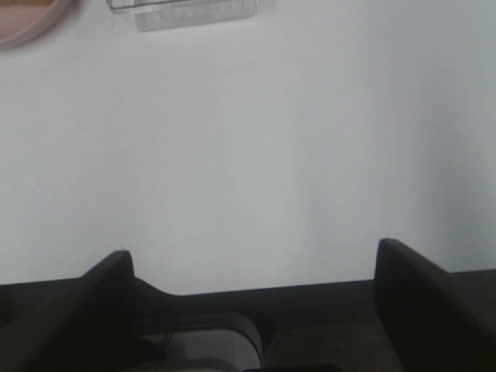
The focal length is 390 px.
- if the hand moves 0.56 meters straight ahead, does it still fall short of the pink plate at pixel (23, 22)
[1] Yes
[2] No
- 2
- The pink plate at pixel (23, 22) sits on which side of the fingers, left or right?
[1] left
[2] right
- 1
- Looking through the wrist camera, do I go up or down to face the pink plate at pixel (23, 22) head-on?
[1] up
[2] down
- 1
